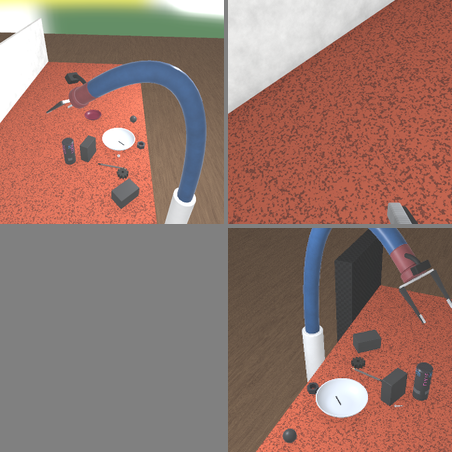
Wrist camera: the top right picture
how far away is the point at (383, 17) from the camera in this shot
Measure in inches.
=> 30.7
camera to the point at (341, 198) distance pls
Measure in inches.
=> 18.1
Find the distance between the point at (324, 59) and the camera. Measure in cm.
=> 70.8
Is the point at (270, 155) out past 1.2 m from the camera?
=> no
